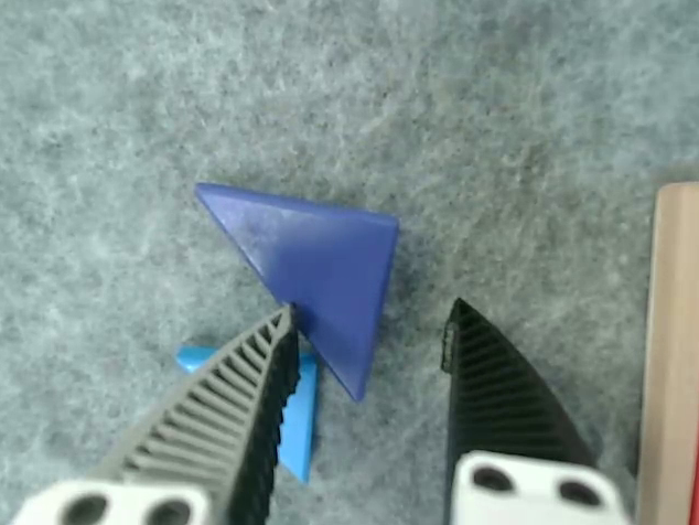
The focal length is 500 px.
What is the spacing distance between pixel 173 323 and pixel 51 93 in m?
0.055

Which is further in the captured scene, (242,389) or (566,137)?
(566,137)

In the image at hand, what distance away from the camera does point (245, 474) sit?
0.243 ft

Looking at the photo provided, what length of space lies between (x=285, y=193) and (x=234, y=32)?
3.5 centimetres

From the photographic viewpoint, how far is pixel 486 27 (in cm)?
10.7

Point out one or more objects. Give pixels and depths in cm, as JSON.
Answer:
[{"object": "dark blue plastic triangle", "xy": [319, 269], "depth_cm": 10.7}]

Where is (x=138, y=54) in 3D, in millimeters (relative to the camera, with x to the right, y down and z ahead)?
(-44, -43, 105)

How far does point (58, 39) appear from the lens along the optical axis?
0.340ft

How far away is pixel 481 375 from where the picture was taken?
94 millimetres

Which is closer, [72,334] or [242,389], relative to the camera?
[242,389]

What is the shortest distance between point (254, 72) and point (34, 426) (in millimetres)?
98

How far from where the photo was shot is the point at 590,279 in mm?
118

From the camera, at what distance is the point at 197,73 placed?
4.18 inches

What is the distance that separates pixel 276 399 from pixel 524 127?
0.078 m

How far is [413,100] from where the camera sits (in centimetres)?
10.9

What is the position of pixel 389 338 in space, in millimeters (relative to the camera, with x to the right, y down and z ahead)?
(10, 18, 119)

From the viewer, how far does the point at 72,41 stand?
104mm
